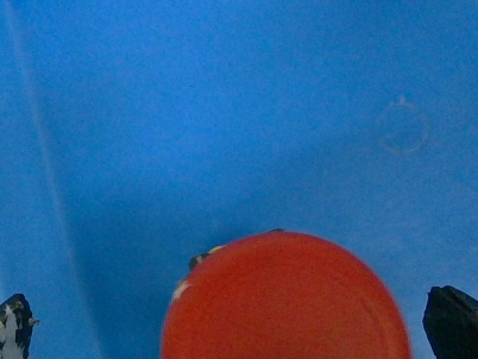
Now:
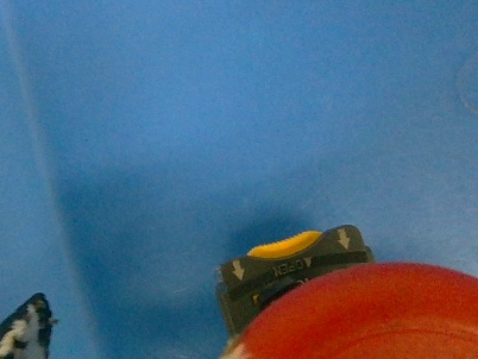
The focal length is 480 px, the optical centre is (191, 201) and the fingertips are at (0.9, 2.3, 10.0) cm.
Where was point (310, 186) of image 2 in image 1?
[266, 208]
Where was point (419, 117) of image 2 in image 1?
[347, 154]
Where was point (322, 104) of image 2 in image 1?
[274, 145]
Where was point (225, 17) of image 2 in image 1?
[198, 83]
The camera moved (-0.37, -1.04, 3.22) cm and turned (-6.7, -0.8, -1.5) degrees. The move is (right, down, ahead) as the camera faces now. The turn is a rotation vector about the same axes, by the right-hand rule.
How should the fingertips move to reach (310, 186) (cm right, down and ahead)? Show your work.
Same point in image 1: (266, 208)
Lens distortion: small
Without the rotation = (266, 208) rotated by (6.7, 0.8, 1.5) degrees = (274, 154)
Disparity in x = 274 - 310 = -36 px
Pixels from centre = 274 - 191 = 83 px
Depth = (focal length * move right - pixels from centre * move ahead) / disparity = (480 * (-0.37) - 83 * 3.22) / (-36) = (-177.6 - 267.26) / (-36) = -444.86 / (-36) = 12.4 cm
Right of the camera = (x - centre x) * depth / focal length = (310 - 191) * 12.4 / 480 = 3.1 cm
Down from the camera = (y - centre y) * depth / focal length = (186 - 201) * 12.4 / 480 = -0.4 cm
Offset = (right, down, depth) - fingertips = (3.1, -0.4, 12.4) - (0.9, 2.3, 10.0) = (2.2, -2.7, 2.4) cm
Between the fingers? no
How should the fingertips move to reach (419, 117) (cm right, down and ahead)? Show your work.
Same point in image 1: (347, 154)
Lens distortion: small
Without the rotation = (347, 154) rotated by (6.7, 0.8, 1.5) degrees = (359, 100)
Disparity in x = 359 - 419 = -60 px
Pixels from centre = 359 - 191 = 168 px
Depth = (focal length * move right - pixels from centre * move ahead) / disparity = (480 * (-0.37) - 168 * 3.22) / (-60) = (-177.6 - 540.96) / (-60) = -718.56 / (-60) = 12.0 cm
Right of the camera = (x - centre x) * depth / focal length = (419 - 191) * 12.0 / 480 = 5.7 cm
Down from the camera = (y - centre y) * depth / focal length = (117 - 201) * 12.0 / 480 = -2.1 cm
Offset = (right, down, depth) - fingertips = (5.7, -2.1, 12.0) - (0.9, 2.3, 10.0) = (4.8, -4.4, 2.0) cm
Between the fingers? no
